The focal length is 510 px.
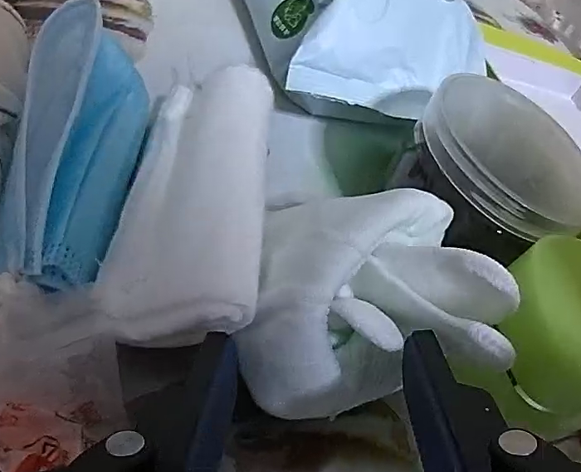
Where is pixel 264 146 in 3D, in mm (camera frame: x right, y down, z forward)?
(-8, -28, 156)

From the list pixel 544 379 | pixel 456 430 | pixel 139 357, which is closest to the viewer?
pixel 456 430

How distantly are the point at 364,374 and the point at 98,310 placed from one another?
0.222 ft

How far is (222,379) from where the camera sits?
101mm

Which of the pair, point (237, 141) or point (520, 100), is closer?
point (237, 141)

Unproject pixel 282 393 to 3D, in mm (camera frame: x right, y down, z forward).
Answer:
(-2, 38, 119)

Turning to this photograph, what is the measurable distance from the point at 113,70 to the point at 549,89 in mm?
313

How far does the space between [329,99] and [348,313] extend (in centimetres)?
10.3

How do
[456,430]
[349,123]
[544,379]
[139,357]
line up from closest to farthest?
[456,430] < [544,379] < [139,357] < [349,123]

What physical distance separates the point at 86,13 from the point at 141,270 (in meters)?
0.078

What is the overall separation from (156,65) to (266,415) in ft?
0.492

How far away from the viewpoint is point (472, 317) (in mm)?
114

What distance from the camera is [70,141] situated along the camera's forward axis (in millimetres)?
129

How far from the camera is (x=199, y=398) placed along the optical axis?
9.0 cm

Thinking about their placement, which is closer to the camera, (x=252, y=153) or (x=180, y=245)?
(x=180, y=245)

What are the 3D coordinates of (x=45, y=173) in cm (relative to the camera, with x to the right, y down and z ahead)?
(-6.4, -1.6, 12.2)

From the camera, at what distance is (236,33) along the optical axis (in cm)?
24.1

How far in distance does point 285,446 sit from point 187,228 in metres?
0.065

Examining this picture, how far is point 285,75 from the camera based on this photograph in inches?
7.37

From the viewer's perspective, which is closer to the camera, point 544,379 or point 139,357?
point 544,379

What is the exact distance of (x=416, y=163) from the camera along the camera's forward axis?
0.525ft

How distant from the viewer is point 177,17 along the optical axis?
0.233 meters

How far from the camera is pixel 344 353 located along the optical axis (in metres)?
0.117
